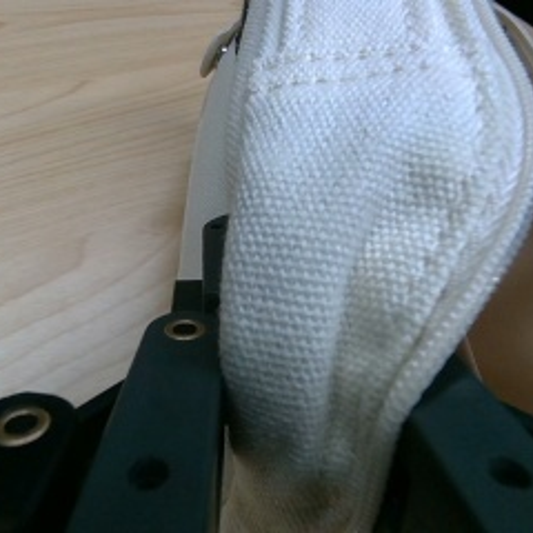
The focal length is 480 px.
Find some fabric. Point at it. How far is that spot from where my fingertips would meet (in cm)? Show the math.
Where the fingertips would meet: at (270, 294), depth ~ 11.2 cm
Fabric: at (385, 145), depth ~ 6.8 cm
Forward = object depth - fingertip depth = 6.8 - 11.2 = -4.4 cm
Right of the fingertips ~ 1.2 cm
Down from the fingertips ~ -2.4 cm
Straight-line distance = sqrt(forward**2 + right**2 + down**2) = sqrt((-4.4)**2 + 1.2**2 + (-2.4)**2) = 5.2 cm
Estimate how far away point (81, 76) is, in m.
0.259
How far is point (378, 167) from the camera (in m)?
0.068
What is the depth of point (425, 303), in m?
0.064
